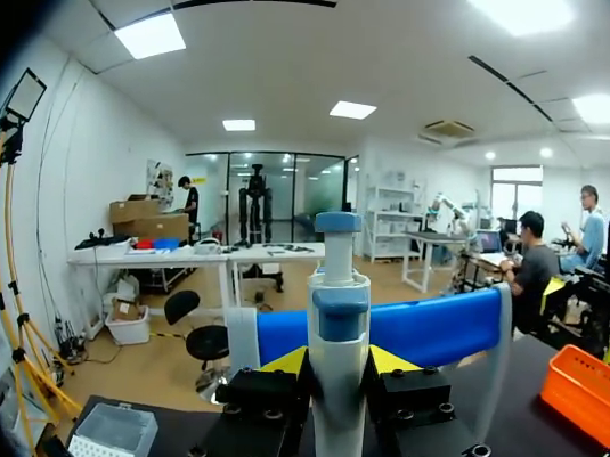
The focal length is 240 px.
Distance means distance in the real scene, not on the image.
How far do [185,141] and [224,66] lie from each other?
11.621 feet

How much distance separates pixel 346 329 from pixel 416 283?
356.3 cm

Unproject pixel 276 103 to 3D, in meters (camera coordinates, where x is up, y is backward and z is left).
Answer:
(1.926, -3.346, 0.483)

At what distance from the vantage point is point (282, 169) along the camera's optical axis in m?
5.723

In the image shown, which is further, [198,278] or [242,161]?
[242,161]

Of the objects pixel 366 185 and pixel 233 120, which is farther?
pixel 366 185

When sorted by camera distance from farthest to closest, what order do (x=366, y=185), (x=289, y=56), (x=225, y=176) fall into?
(x=225, y=176) > (x=366, y=185) > (x=289, y=56)

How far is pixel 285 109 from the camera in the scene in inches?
142.89

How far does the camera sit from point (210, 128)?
439.5 cm

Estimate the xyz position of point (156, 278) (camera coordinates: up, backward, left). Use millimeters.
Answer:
(-562, -2614, 1904)

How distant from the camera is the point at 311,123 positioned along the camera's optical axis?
4271 mm

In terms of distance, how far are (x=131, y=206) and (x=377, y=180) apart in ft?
13.914

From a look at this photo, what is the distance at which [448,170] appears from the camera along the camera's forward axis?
4846 mm

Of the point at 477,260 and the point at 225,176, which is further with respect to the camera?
the point at 225,176

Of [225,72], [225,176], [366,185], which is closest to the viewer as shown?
[225,72]

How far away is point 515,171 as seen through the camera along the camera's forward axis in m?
4.105

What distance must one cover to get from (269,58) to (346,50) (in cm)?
79.0

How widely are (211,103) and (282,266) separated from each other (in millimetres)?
2931

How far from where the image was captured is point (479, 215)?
2468 millimetres

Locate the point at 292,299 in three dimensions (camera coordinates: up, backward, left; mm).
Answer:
(-815, -2726, 155)

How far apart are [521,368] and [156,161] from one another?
4960 mm

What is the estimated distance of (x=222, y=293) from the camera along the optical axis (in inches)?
63.48

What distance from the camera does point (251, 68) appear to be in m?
2.284
